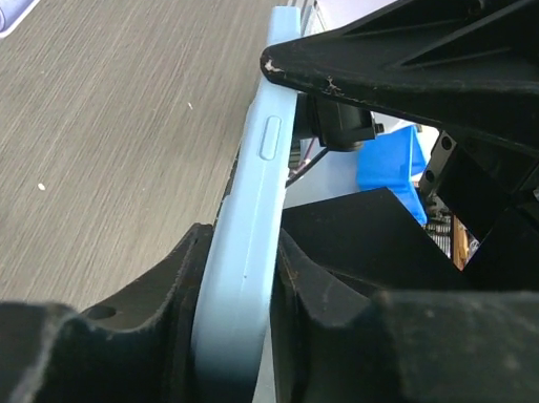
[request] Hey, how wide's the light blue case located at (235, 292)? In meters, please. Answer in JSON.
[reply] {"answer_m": 0.012}
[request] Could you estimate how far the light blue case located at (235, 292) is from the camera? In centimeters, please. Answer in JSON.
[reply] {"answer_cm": 7.2}
